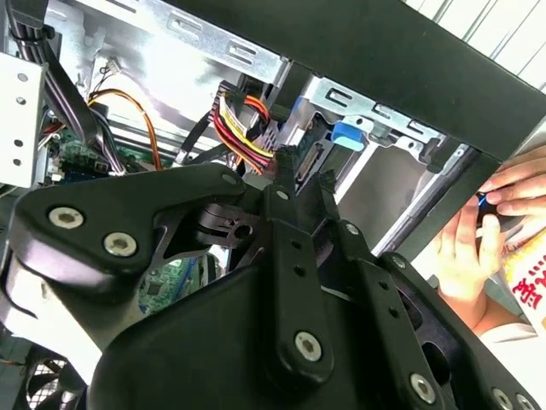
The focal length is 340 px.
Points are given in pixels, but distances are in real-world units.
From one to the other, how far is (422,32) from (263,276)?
0.383 feet

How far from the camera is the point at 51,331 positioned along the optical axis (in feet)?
0.221

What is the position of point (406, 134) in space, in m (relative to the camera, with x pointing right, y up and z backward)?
(0.071, 0.036, -0.178)

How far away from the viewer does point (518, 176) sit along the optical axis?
14.85 inches

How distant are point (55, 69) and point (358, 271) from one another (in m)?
0.163

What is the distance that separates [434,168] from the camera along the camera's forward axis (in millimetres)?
181

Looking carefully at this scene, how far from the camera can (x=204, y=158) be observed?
0.659ft

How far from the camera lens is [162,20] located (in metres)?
0.119

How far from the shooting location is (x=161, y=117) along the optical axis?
12.24 inches

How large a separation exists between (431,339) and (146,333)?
0.082 metres

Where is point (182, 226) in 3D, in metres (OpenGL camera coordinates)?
(-0.027, -0.007, -0.101)

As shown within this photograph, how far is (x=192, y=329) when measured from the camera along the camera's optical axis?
0.212 ft

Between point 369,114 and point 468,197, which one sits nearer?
point 369,114

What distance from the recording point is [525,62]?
337 mm

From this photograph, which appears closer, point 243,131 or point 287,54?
point 287,54

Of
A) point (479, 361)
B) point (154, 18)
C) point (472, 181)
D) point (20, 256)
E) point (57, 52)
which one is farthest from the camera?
point (57, 52)

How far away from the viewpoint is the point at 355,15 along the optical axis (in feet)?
0.414

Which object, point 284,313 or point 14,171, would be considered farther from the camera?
point 14,171

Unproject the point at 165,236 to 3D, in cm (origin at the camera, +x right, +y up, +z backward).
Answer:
(-2.9, -0.9, -9.2)

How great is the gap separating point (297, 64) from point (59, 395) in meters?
0.382

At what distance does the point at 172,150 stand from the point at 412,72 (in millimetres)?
244

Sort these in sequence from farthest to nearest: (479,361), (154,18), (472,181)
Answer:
(472,181) → (154,18) → (479,361)

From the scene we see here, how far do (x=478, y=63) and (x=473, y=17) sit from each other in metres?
0.211
